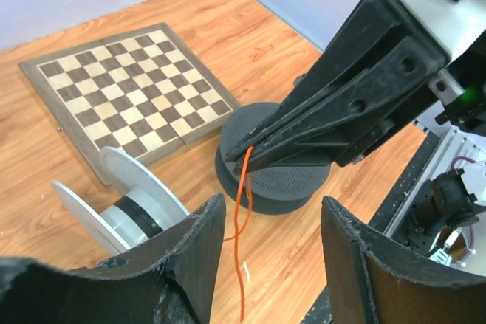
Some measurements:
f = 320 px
A curtain drawn sideways across the camera's view hides the dark grey spool @ (x=286, y=186) sooner than the white spool @ (x=137, y=183). Was it drawn from the right or left? Answer in JSON.
Answer: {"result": "right"}
An instruction says 'move ___ from the white spool @ (x=137, y=183) to reach the dark grey spool @ (x=286, y=186)' in the camera's view. Which word would make it wrong, left or right? Answer in JSON.
Answer: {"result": "left"}
